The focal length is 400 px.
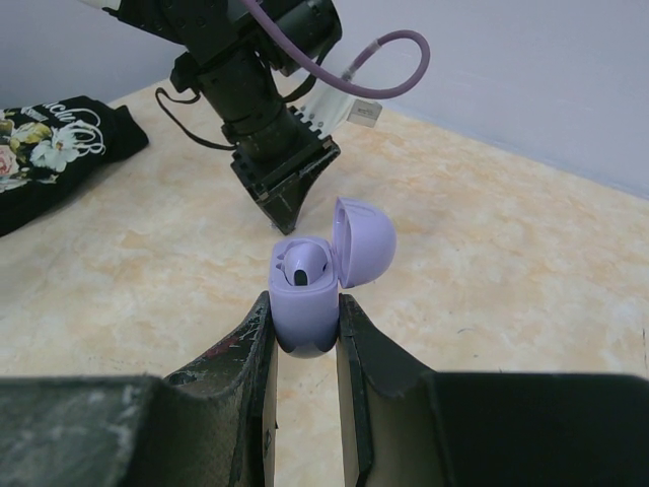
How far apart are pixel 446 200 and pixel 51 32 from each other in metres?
0.668

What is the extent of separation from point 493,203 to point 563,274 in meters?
0.127

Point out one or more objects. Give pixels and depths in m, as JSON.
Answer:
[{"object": "case lid", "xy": [361, 242], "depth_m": 0.109}, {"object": "lilac charging case", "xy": [302, 315], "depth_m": 0.109}]

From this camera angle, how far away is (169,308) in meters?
0.394

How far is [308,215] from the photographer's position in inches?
19.41

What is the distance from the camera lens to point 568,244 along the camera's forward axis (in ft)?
1.534

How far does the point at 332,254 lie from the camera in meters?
0.124

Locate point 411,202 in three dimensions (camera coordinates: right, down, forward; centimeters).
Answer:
(11.2, -5.7, 51.4)

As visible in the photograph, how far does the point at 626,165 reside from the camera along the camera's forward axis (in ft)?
1.738

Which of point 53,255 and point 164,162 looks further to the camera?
point 164,162

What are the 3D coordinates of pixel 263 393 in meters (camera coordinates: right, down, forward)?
(-0.014, 0.034, 0.093)

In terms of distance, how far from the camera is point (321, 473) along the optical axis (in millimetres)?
295

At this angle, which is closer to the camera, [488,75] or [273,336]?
[273,336]

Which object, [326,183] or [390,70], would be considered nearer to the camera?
[326,183]

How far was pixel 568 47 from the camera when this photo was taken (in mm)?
495

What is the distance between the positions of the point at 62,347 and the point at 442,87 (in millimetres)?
610

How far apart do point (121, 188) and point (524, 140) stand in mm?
581

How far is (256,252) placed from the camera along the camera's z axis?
449 millimetres
